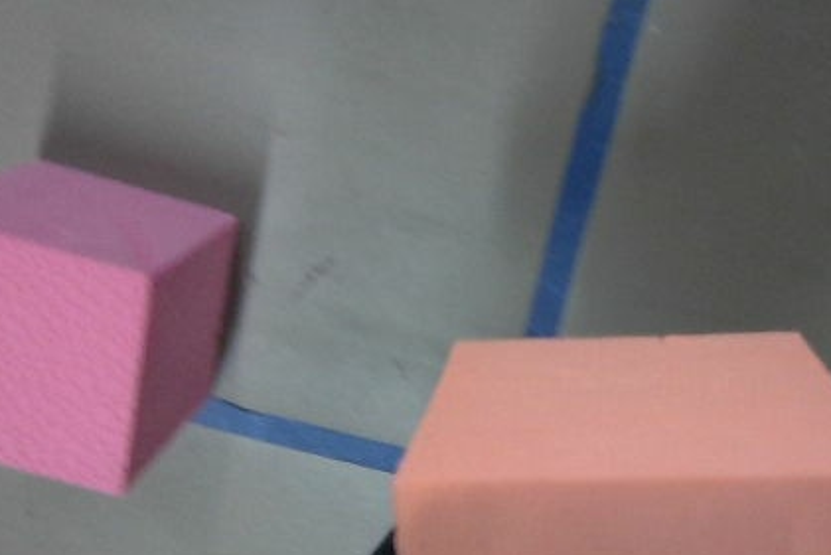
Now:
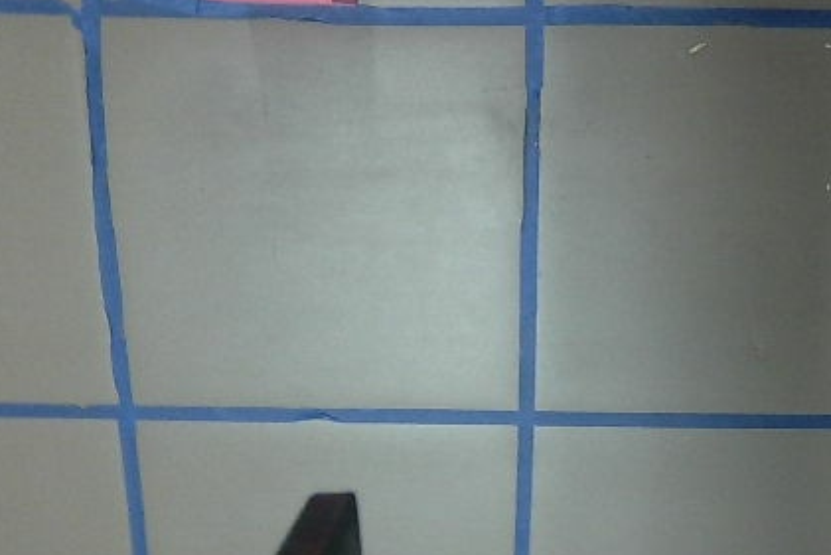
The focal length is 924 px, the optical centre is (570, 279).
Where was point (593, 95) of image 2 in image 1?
out of view
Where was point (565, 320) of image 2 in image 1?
out of view
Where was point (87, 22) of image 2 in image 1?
out of view
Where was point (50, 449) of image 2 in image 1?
out of view
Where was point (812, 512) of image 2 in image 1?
out of view
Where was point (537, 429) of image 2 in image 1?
out of view
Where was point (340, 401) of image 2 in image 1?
out of view
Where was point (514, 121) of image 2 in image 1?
out of view
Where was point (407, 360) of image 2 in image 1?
out of view
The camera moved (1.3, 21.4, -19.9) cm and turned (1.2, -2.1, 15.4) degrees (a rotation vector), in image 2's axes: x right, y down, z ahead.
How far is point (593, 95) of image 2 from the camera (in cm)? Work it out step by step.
In image 1: out of view, so can't triangulate
Depth by eye ≈ 51.0 cm
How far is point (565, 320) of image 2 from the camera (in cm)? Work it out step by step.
In image 1: out of view, so can't triangulate
Depth by eye ≈ 54.9 cm
